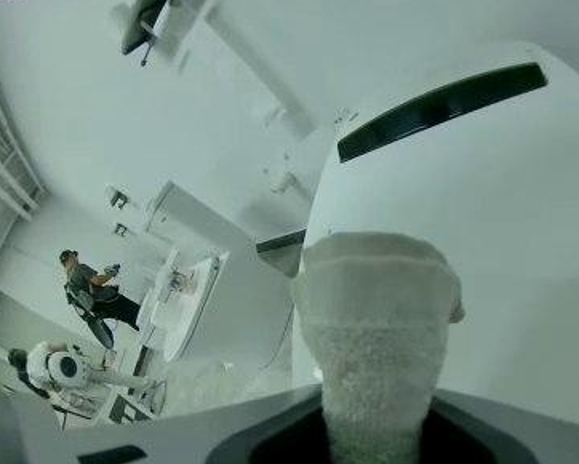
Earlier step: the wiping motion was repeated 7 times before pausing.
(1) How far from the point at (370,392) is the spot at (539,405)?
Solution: 14.2 centimetres.
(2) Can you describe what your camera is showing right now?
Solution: A tilted view of a white room shows a pale, fuzzy-textured object close to the camera, a large white surface with a dark strip on the right, and a person in dark clothes and a cap near a white robot on the left.
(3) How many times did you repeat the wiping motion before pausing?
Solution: I repeated the wiping motion 7 times before pausing.
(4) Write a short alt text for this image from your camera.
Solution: Tilted view of a white room with a pale fuzzy object up close and a person in a dark cap in the background.
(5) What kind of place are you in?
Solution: A white-walled indoor room
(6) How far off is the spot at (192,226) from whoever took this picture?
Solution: 92.6 centimetres.
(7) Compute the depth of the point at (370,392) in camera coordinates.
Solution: 6.0 centimetres.
